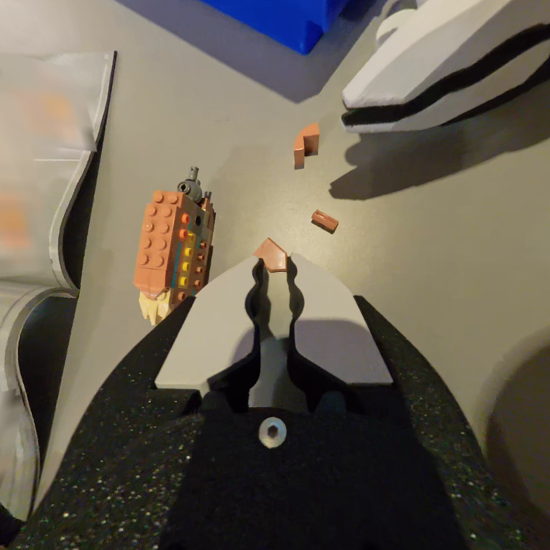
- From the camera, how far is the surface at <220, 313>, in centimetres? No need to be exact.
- ~9 cm
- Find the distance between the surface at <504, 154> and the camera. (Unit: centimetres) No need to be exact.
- ~14 cm
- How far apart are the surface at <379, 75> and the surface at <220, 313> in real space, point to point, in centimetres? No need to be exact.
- ~10 cm
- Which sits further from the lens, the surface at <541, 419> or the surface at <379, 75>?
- the surface at <541, 419>
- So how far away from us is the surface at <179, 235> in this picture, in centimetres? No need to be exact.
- ~12 cm
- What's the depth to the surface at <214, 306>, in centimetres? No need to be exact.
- ~9 cm
